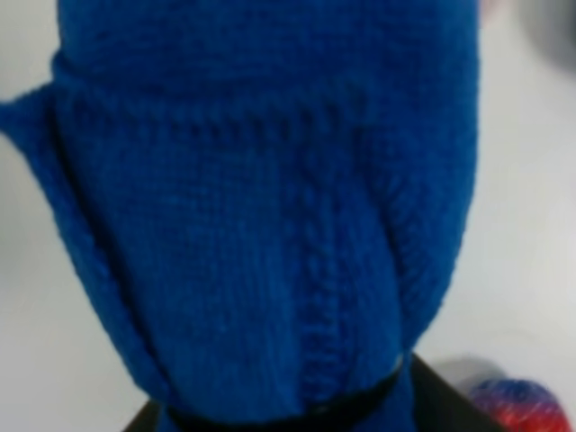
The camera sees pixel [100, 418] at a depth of 37.0 cm.
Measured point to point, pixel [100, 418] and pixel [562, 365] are 31.2 cm apart.
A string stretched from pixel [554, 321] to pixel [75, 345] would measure 32.0 cm.
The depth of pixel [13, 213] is 36.2 cm.
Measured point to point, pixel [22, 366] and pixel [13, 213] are 10.2 cm apart.
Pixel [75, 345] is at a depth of 36.7 cm.
